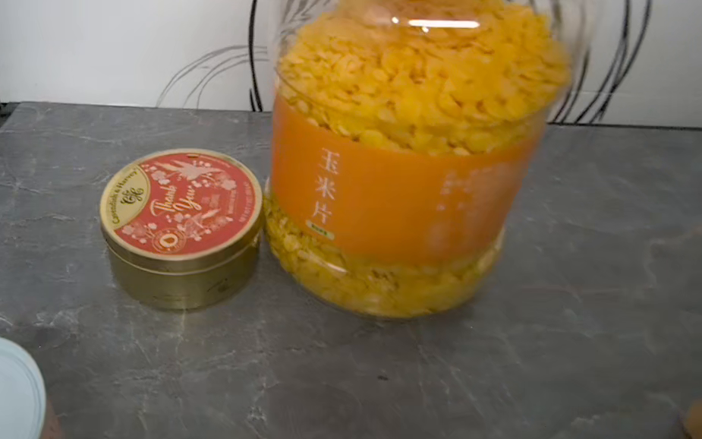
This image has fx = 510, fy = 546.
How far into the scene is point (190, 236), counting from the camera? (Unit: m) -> 0.267 m or so.
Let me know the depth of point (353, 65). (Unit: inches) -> Estimated at 8.7 in.
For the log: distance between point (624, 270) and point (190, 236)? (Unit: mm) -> Estimated: 255 mm.
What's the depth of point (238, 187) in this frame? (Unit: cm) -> 30.3 cm from the camera.
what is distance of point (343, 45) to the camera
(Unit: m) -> Looks like 0.221 m.
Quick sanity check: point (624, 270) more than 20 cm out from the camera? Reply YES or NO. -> YES.
